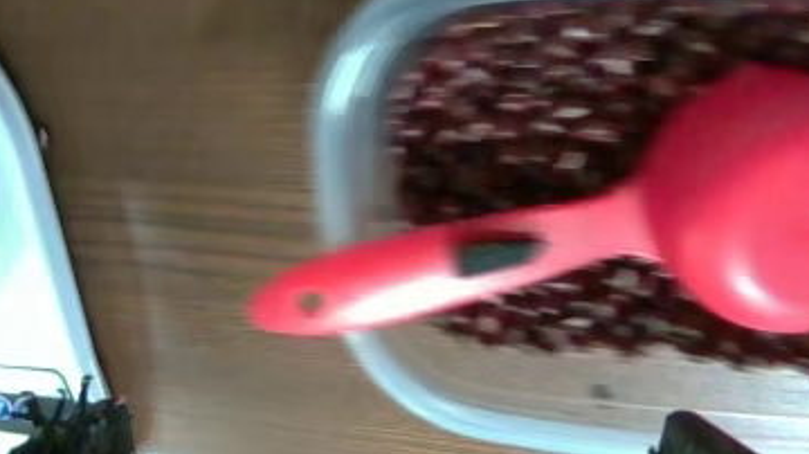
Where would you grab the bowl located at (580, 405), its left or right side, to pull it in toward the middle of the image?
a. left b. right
a

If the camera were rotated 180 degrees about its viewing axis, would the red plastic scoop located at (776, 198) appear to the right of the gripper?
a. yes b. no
b

